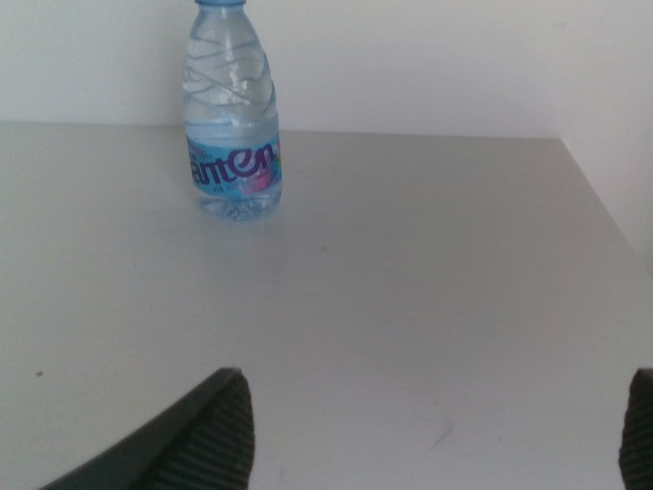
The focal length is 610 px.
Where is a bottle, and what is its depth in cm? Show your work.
Position in the image: (229, 108)
Edge pixels: (183, 112), (274, 106)
Size in the image = sqrt((274 - 183)**2 + (112 - 106)**2) = 91 px
Real size ~ 6.4 cm
Distance = focal length * real size / size in the image = 610 * 6.4 / 91 = 42.9 cm
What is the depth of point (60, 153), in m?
0.57
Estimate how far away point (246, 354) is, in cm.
34.8
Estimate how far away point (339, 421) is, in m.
0.31
